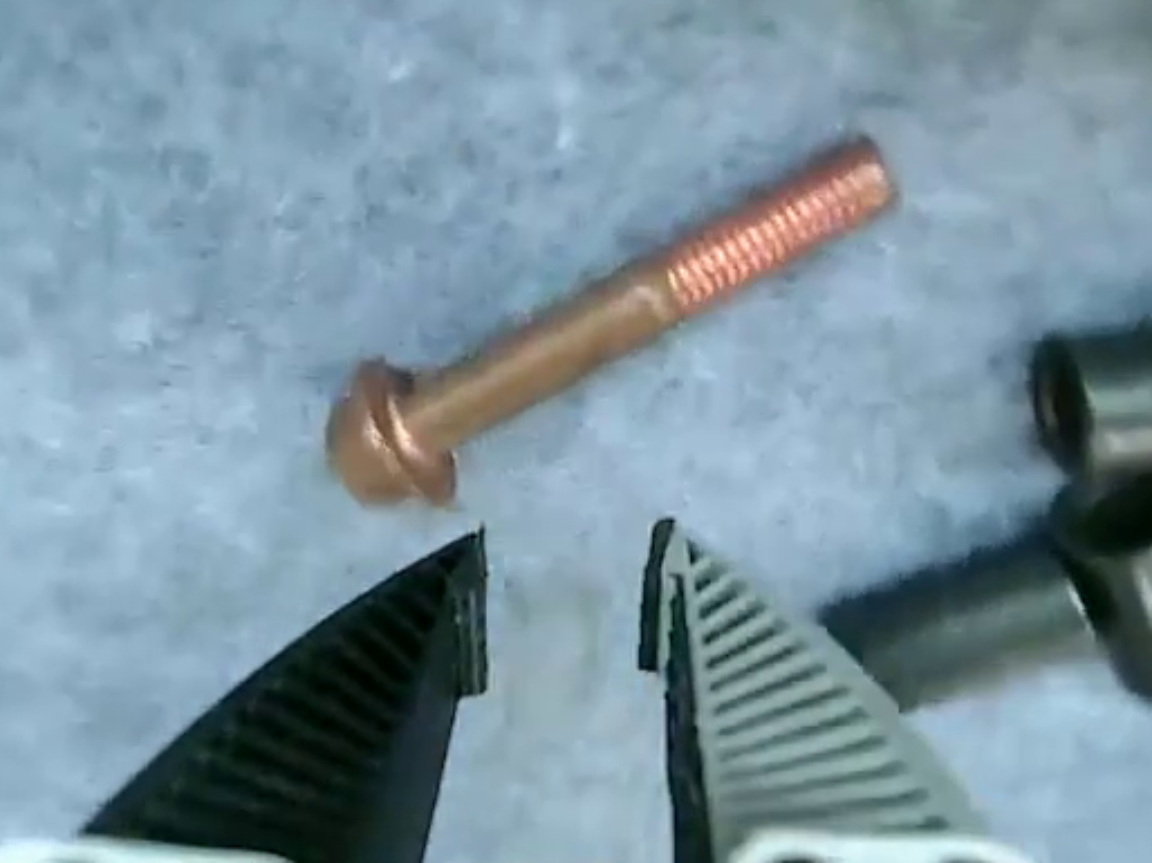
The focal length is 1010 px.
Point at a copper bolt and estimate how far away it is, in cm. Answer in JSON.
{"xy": [597, 323], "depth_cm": 12.0}
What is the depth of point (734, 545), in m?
0.145
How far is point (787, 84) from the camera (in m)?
0.107
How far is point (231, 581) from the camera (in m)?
0.152
